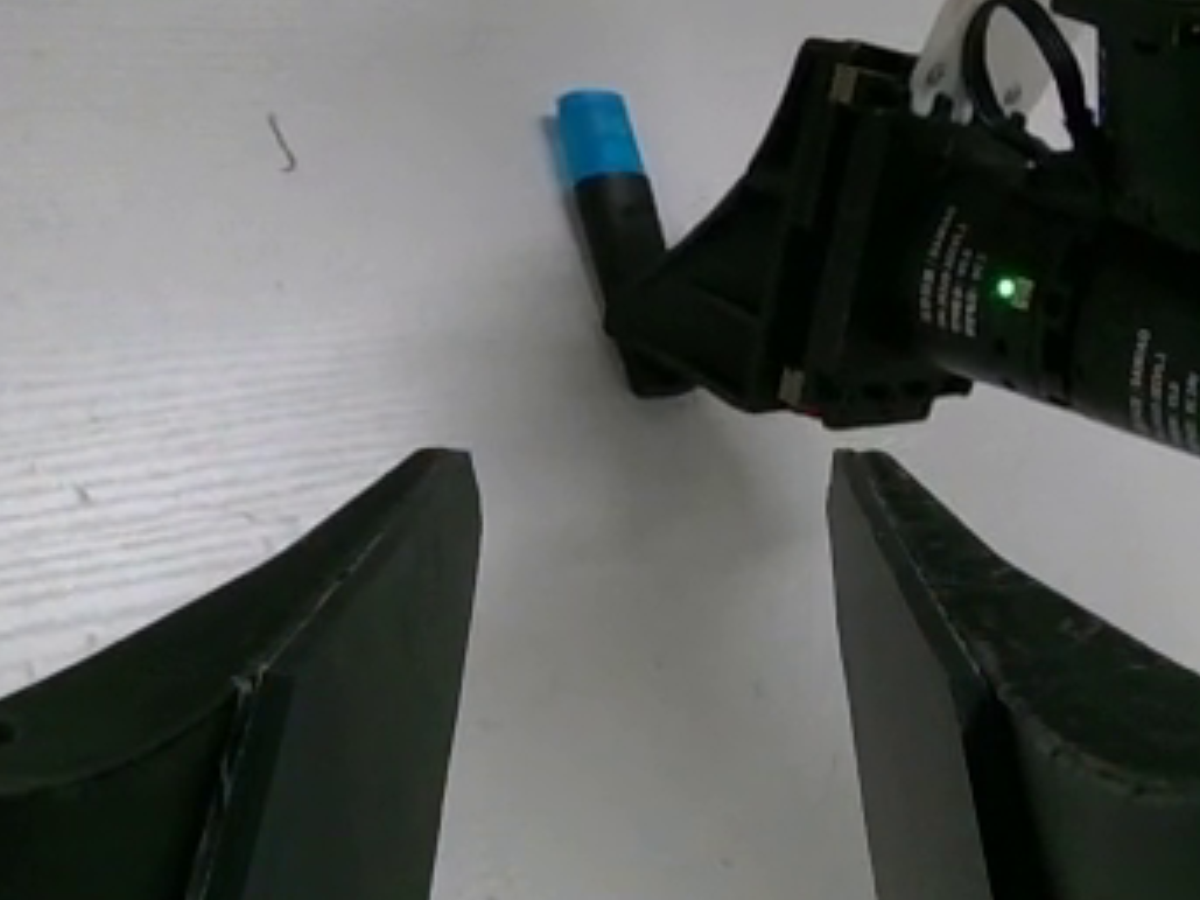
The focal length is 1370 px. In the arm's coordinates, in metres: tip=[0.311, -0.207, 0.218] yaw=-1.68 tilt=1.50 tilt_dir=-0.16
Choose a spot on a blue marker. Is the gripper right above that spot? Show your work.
Blue marker: at (617, 218)
Spot straight below the gripper: (141, 852)
Offset right in the picture ≈ 0.098 m
Offset up in the picture ≈ 0.200 m
Picture right, in the arm's axes = (cos(yaw), sin(yaw)) = (cos(-1.68), sin(-1.68)) = (-0.109, -0.994)
Picture up, in the arm's axes = (-sin(yaw), cos(yaw)) = (0.994, -0.109)
Move = offset right * picture right + offset up * picture up = 0.098 * (-0.109, -0.994) + 0.200 * (0.994, -0.109) = (0.188, -0.119) m
New position = tip + move = (0.311, -0.207) + (0.188, -0.119) = (0.499, -0.326) m
Length of the move = sqrt(0.188^2 + (-0.119)^2) = 0.222 m
Lined up (within 0.02 m)? 0.222 >= 0.02, so no
